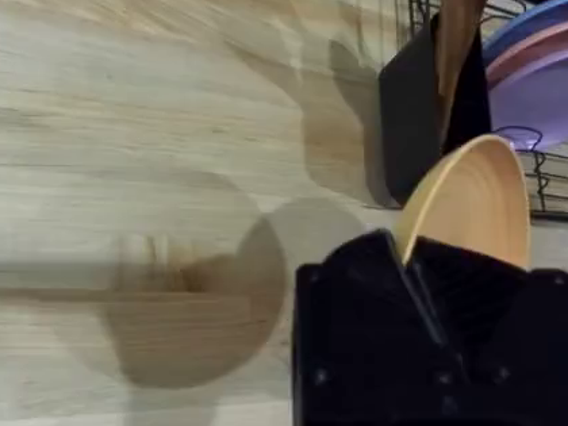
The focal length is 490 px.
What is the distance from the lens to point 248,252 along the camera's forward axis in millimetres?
442

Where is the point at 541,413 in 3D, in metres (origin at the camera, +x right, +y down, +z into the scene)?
(0.060, 0.047, 0.114)

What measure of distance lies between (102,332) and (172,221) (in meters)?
0.10

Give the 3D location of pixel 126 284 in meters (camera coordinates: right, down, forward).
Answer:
(-0.126, 0.057, 0.394)

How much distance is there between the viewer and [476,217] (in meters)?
0.25

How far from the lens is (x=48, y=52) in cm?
40.4

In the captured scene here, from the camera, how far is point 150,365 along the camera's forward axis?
0.39 meters

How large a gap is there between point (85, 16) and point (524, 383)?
0.43m

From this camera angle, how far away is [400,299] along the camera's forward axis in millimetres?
149

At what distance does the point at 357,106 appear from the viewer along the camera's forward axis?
0.53 meters

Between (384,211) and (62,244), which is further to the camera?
(384,211)

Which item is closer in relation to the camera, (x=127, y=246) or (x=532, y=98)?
(x=127, y=246)

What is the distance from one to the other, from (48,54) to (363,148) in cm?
30.5

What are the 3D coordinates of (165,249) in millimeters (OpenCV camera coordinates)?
(-99, 31, 412)

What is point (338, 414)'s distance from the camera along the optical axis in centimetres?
11.2

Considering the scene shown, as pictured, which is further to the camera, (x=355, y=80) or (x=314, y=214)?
(x=355, y=80)

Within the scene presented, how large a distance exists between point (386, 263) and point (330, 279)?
0.02 metres

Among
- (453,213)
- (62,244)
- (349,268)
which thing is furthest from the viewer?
(62,244)

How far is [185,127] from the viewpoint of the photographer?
44.0 centimetres

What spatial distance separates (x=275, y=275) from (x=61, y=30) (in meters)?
0.28

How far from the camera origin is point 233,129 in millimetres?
460

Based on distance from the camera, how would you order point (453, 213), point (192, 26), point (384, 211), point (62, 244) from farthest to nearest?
point (384, 211)
point (192, 26)
point (62, 244)
point (453, 213)

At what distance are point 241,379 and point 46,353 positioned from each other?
0.15 metres
